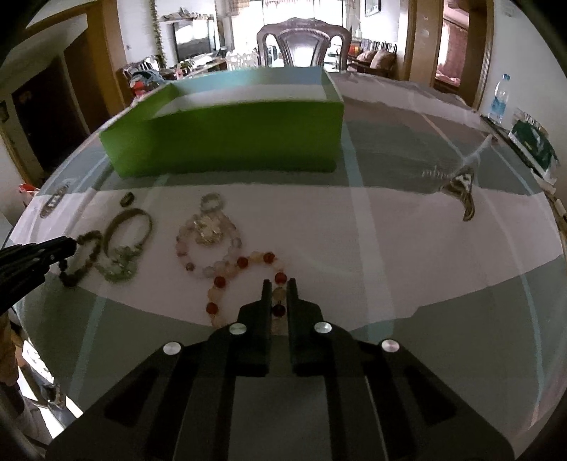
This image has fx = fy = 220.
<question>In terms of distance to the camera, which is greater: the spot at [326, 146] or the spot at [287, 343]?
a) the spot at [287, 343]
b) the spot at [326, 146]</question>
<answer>b)</answer>
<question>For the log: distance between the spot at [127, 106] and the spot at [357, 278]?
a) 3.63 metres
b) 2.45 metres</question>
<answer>a)</answer>
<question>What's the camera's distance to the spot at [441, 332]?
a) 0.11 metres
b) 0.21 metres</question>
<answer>a)</answer>
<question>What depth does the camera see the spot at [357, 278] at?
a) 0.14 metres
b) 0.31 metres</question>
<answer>a)</answer>
